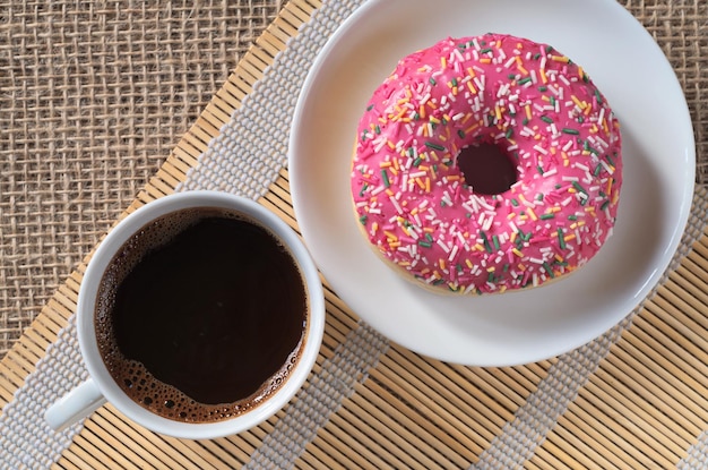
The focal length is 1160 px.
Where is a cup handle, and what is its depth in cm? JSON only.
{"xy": [75, 406], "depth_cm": 38.1}
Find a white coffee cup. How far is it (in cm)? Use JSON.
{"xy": [91, 345], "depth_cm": 38.5}
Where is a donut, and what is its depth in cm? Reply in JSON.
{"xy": [486, 167], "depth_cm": 41.9}
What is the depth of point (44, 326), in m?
0.437
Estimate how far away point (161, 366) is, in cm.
41.3
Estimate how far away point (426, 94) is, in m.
0.390
